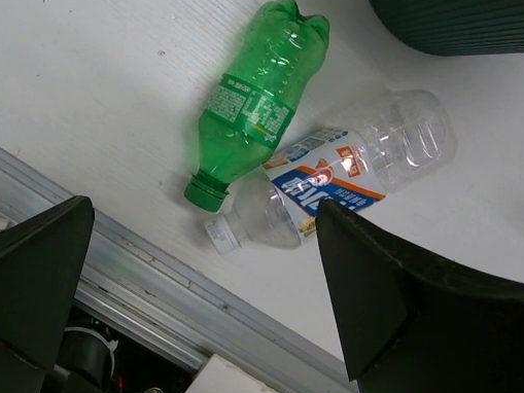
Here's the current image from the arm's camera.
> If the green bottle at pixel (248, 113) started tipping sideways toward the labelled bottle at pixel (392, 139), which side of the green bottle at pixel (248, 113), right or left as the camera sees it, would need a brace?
Right
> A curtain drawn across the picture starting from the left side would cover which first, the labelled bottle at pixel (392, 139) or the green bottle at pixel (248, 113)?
The green bottle
